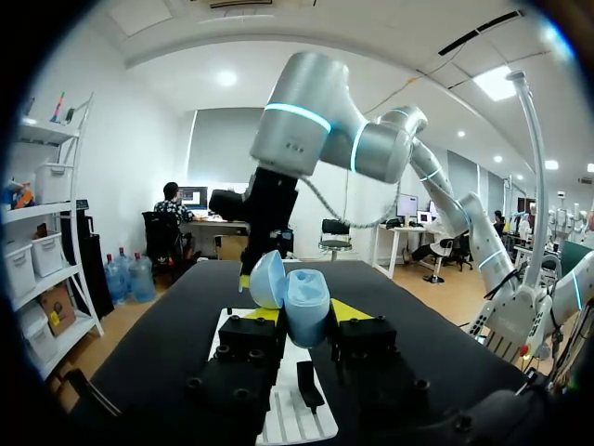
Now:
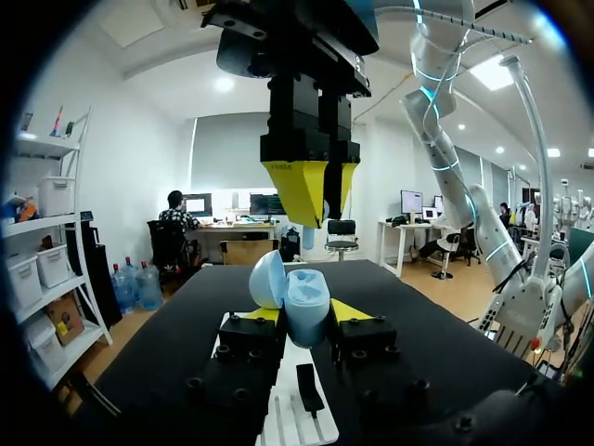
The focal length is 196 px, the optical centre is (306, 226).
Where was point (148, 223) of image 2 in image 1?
[143, 214]
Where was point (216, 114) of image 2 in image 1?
[217, 107]
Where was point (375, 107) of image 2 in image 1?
[376, 109]
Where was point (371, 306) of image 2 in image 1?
[369, 306]
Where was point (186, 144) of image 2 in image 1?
[184, 136]
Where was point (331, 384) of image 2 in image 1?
[330, 382]
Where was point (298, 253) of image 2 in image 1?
[291, 250]
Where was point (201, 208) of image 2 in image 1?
[197, 201]
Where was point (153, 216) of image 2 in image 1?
[148, 207]
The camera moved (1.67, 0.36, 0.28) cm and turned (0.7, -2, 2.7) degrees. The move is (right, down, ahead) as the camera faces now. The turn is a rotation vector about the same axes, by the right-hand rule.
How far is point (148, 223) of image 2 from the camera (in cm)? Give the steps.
Same point in image 1: (143, 214)
Lens distortion: too large to triangulate
Depth ≈ 153.9 cm
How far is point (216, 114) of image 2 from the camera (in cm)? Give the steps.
Same point in image 1: (217, 107)
Lens distortion: too large to triangulate
Depth ≈ 261.0 cm
